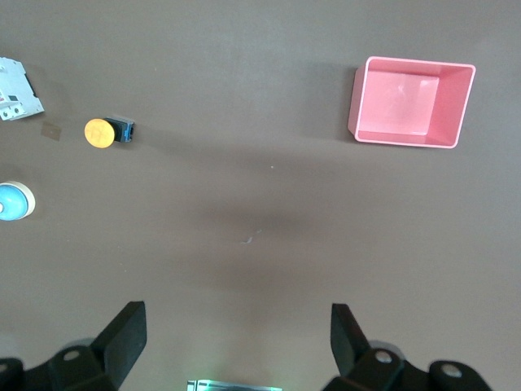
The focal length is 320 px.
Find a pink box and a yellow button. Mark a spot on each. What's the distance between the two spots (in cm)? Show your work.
Pink box: pixel (408, 102), depth ≈ 48.5 cm
Yellow button: pixel (100, 133), depth ≈ 42.0 cm
Gap across the image ≈ 44.7 cm
Depth gap = 48.5 - 42.0 = 6.5 cm
Straight-line distance = sqrt(gap across the image^2 + depth gap^2) = sqrt(44.7^2 + 6.5^2) = 45.2 cm
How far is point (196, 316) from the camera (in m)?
0.60
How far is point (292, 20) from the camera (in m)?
0.45
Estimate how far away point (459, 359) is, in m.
0.64
